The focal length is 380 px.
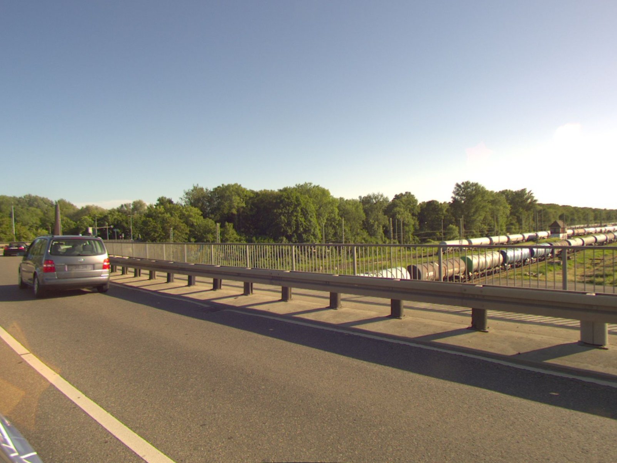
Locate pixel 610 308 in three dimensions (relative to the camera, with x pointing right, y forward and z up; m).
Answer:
(3.44, 4.45, -0.86)

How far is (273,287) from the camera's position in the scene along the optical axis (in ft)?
32.6

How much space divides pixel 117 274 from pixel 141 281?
3.05m

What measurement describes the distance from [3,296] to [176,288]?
4522 millimetres

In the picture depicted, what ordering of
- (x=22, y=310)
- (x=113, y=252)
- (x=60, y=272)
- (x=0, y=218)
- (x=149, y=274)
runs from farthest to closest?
(x=0, y=218) > (x=149, y=274) > (x=113, y=252) > (x=60, y=272) > (x=22, y=310)

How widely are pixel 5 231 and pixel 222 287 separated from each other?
79.8m

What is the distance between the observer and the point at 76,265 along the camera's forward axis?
8884 mm

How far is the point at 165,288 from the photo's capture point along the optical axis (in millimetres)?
10971

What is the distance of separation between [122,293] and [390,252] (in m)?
7.12

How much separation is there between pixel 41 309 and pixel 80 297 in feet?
5.30

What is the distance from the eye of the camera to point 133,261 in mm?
12973

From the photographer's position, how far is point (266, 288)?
31.9 ft

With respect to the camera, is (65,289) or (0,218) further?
(0,218)

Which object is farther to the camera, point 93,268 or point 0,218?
point 0,218

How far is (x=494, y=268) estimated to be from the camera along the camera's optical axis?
314 inches

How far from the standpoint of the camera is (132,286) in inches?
466

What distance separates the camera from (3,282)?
13.8 metres

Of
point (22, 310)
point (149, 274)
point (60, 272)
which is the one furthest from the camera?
point (149, 274)

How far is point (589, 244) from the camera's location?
22.7 ft

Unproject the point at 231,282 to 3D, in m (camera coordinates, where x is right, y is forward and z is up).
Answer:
(-2.24, 11.12, -1.44)

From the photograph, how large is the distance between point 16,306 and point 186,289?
12.4 ft

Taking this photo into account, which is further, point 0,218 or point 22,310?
point 0,218

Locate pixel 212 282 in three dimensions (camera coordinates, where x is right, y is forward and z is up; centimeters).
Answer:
(-287, 1145, -147)
